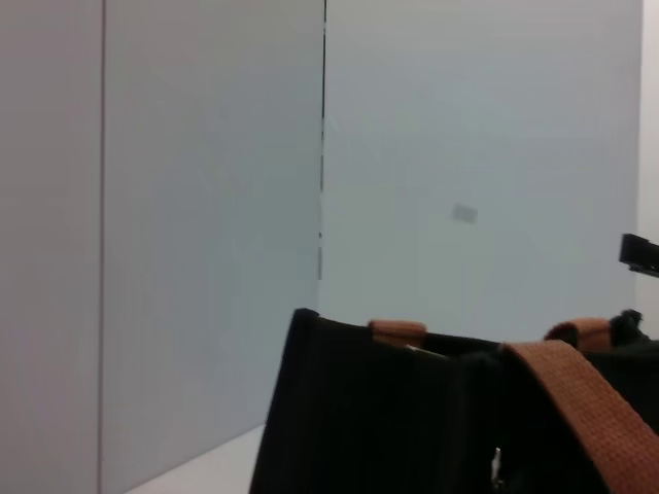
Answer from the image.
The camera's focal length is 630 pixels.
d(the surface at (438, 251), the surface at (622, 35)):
35 centimetres
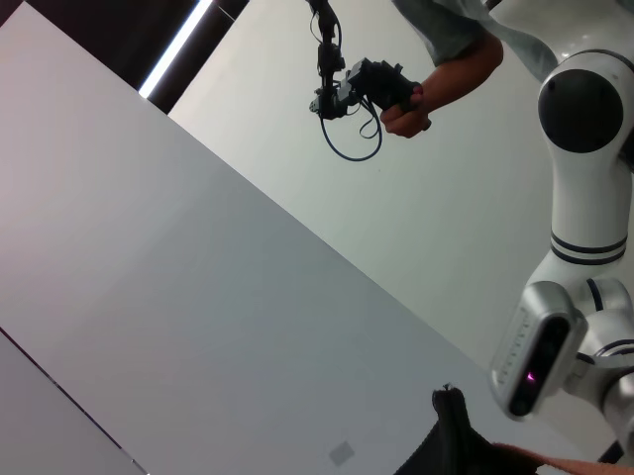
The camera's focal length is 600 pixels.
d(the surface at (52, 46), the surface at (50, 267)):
37 centimetres
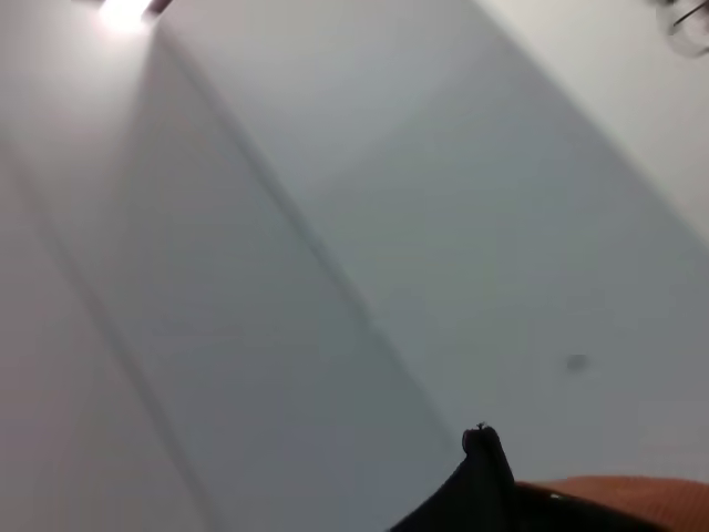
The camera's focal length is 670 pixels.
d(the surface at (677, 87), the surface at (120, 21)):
80 centimetres
